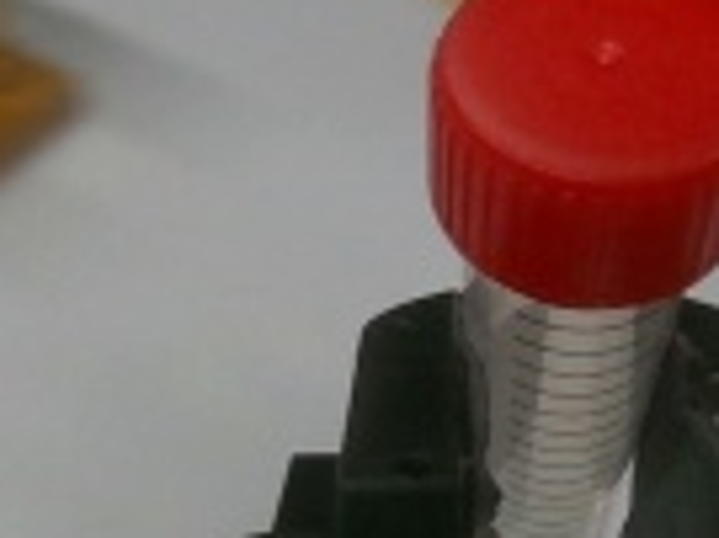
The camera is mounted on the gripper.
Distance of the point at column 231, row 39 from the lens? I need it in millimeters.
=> 408mm
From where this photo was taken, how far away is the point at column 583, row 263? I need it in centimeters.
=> 6.0cm
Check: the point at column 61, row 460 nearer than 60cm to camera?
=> yes
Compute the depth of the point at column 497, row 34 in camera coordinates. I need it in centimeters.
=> 6.1cm
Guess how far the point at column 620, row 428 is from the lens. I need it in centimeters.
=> 8.7cm
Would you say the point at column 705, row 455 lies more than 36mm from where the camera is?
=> yes
